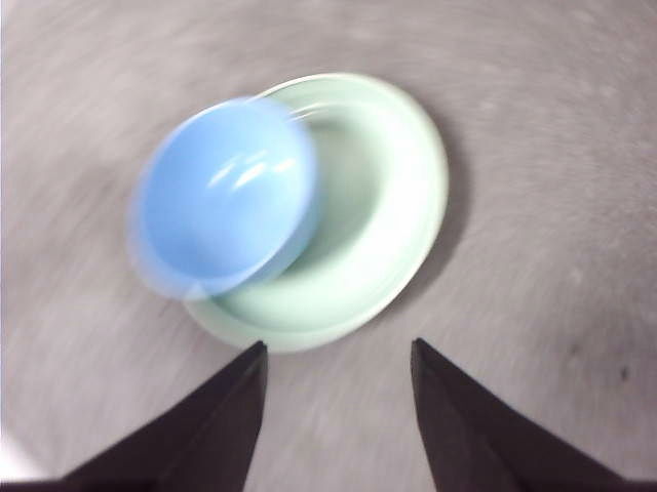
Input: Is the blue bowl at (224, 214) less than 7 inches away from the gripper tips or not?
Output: No.
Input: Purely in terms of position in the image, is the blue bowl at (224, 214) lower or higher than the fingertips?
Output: Higher.
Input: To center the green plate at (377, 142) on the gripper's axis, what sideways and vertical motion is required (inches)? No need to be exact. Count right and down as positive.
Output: (+1, -1)
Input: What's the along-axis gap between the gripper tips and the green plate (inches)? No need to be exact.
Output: 9
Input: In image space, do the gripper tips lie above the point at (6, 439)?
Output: Yes.
